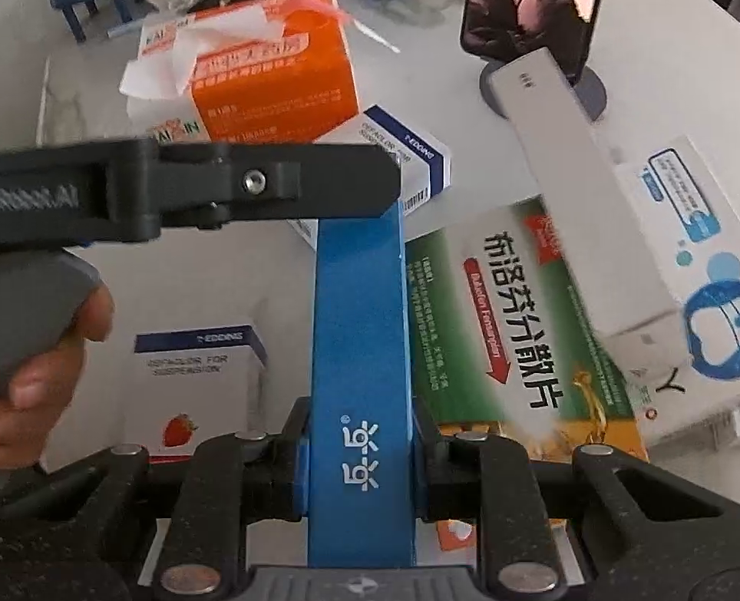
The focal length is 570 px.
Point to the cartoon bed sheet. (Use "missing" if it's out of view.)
missing
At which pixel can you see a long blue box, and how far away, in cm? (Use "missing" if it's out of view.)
<360, 361>, 12.9 cm
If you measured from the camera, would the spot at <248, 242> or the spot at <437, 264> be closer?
The spot at <437, 264>
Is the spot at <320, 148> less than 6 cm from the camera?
No
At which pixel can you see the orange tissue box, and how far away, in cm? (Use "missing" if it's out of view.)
<271, 69>, 28.9 cm
